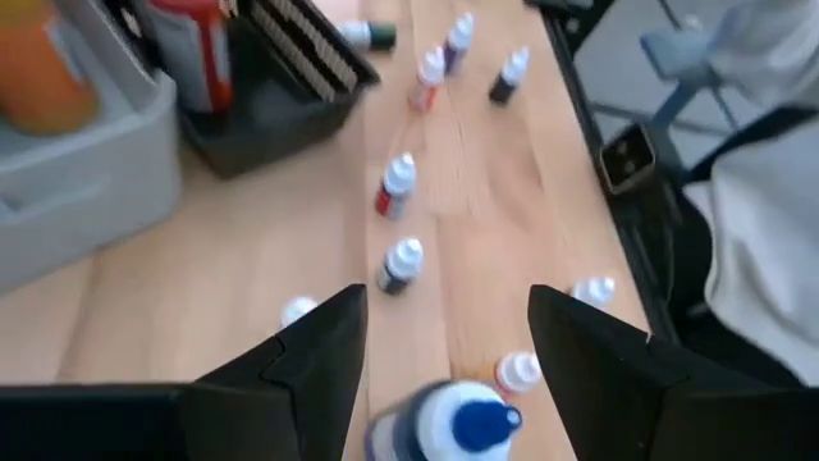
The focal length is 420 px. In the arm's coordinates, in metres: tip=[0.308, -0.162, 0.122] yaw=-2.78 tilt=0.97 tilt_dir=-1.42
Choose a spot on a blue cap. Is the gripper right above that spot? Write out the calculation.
Blue cap: at (456, 429)
Going straight down, the gripper lands at: (361, 405)
Offset right in the picture ~ 0.012 m
Offset up in the picture ~ -0.025 m
Picture right, in the arm's axes = (cos(yaw), sin(yaw)) = (cos(-2.78), sin(-2.78)) = (-0.935, -0.354)
Picture up, in the arm's axes = (-sin(yaw), cos(yaw)) = (0.354, -0.935)
Move = offset right * picture right + offset up * picture up = 0.012 * (-0.935, -0.354) + (-0.025) * (0.354, -0.935) = (-0.020, 0.019) m
Target = tip + move = (0.308, -0.162) + (-0.020, 0.019) = (0.288, -0.143) m
Distance to move = sqrt((-0.020)**2 + 0.019**2) = 0.028 m
Lined up (within 0.02 m)? 0.028 >= 0.02, so no
